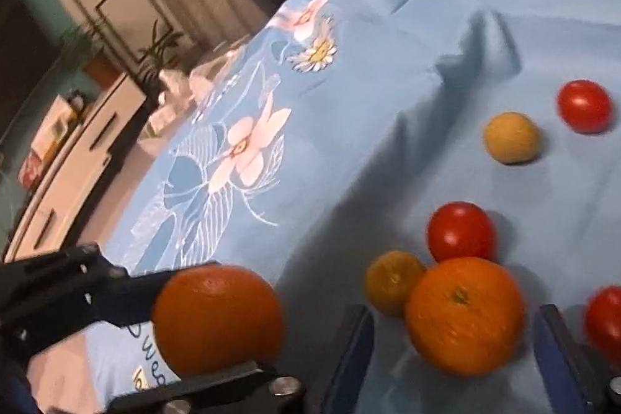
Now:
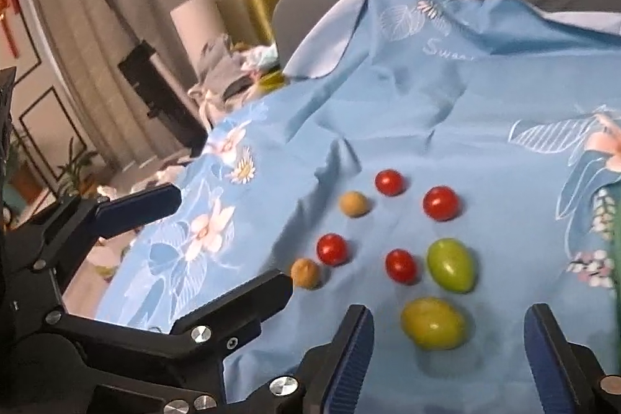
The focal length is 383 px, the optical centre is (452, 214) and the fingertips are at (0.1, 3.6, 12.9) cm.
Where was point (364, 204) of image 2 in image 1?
[532, 142]
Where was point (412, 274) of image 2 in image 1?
out of view
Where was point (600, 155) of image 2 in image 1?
out of view
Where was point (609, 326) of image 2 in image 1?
out of view
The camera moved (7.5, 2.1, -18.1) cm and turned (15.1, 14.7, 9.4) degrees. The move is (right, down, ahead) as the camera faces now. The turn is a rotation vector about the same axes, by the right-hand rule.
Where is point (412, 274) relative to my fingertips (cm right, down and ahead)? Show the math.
Same point in image 1: out of view, so can't triangulate
Depth by eye ≈ 29.1 cm
Right of the camera = (x - centre x) · depth / focal length = (412 - 452) · 29.1 / 383 = -3.0 cm
Down from the camera = (y - centre y) · depth / focal length = (274 - 214) · 29.1 / 383 = 4.6 cm
From the fingertips = (right, down, depth) - fingertips = (-3.0, 4.6, 29.1) - (0.1, 3.6, 12.9) = (-3.1, 1.0, 16.2) cm
Between the fingers? no
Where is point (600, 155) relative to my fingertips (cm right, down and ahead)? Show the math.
Same point in image 1: out of view, so can't triangulate
Depth by eye ≈ 31.5 cm
Right of the camera ≈ 12.9 cm
Down from the camera ≈ -5.2 cm
From the fingertips = (right, down, depth) - fingertips = (12.9, -5.2, 31.5) - (0.1, 3.6, 12.9) = (12.8, -8.8, 18.6) cm
Between the fingers? no
